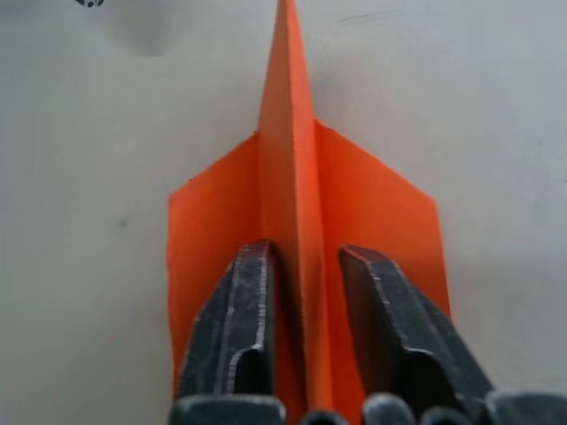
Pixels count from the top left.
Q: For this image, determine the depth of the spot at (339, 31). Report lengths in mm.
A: About 138 millimetres.
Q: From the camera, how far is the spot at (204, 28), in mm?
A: About 141 millimetres.
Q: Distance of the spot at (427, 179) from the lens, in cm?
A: About 11.8 centimetres.
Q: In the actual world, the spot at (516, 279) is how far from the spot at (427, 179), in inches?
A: About 1.6 inches.
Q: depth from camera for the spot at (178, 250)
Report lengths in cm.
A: About 11.0 centimetres.
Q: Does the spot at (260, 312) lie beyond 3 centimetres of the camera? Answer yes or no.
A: Yes.
